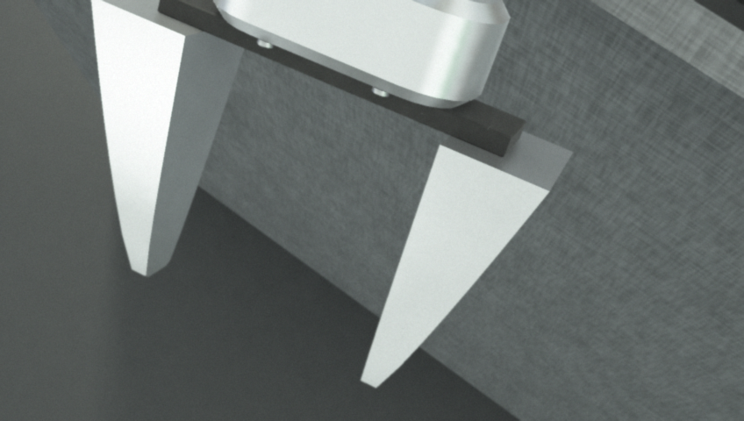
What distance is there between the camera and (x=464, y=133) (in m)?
0.255

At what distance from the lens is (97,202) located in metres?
1.152

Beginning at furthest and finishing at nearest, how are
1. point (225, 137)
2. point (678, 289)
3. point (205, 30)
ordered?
point (225, 137), point (678, 289), point (205, 30)

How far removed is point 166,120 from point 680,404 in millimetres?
469

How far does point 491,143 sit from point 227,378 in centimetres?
88.7

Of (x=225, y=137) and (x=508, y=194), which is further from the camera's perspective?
(x=225, y=137)

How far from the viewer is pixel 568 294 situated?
0.593m

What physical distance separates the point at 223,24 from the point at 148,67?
0.078 ft

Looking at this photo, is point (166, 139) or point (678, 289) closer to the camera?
point (166, 139)

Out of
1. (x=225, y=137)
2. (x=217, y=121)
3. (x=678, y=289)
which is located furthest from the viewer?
(x=225, y=137)

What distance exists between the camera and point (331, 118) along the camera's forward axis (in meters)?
0.605

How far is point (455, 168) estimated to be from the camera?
248mm

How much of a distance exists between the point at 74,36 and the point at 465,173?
2.391ft

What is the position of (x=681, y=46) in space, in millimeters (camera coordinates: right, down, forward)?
(99, -52, 314)

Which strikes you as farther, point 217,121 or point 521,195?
point 217,121

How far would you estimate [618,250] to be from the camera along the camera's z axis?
1.583ft

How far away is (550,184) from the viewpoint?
246mm

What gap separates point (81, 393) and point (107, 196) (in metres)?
0.229

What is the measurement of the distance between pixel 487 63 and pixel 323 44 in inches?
1.68

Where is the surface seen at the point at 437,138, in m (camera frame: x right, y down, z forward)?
(0.034, -0.038, 0.514)

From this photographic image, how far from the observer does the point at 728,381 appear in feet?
1.769

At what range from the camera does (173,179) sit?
294 mm

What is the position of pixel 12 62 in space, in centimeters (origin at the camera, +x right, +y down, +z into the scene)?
(-43.9, -18.1, 120.1)
